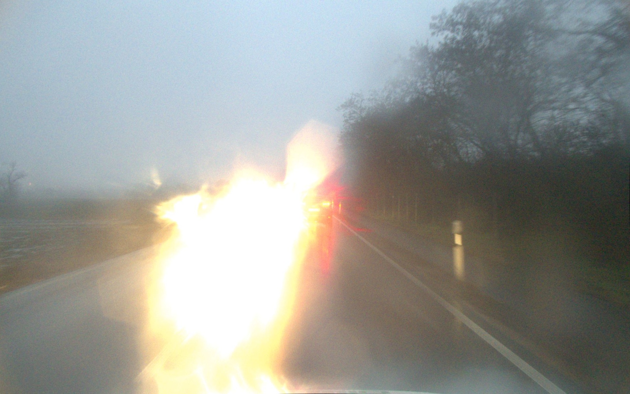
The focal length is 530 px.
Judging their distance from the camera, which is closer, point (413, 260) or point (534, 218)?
point (413, 260)

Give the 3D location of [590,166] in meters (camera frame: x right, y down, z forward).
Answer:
(7.77, -0.74, 15.25)

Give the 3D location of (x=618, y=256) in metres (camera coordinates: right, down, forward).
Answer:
(8.19, 1.65, 14.56)

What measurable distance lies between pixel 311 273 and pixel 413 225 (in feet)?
30.9

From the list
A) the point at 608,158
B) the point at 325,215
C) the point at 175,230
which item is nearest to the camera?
the point at 608,158

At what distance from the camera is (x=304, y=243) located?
78.6ft

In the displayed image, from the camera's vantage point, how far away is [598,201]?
551 inches

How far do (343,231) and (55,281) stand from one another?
1501cm

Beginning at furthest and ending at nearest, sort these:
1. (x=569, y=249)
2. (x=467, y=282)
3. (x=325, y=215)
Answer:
(x=325, y=215) → (x=569, y=249) → (x=467, y=282)

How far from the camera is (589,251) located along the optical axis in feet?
50.8

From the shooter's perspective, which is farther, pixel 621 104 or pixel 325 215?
pixel 325 215

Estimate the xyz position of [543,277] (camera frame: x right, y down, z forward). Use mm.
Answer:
(5079, 1812, 12042)

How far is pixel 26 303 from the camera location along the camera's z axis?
8.04 m

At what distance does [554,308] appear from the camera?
8372mm

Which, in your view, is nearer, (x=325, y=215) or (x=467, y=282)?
(x=467, y=282)

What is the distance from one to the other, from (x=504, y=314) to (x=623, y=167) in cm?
805

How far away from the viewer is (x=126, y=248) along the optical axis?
1728 cm

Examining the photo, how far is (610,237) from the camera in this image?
1561cm

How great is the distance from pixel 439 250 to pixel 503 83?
1541 centimetres

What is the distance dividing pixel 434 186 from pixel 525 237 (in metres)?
15.6

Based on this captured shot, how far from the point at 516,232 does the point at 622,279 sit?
8.46m

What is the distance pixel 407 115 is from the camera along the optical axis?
2700 centimetres

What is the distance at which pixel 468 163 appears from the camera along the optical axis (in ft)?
93.8
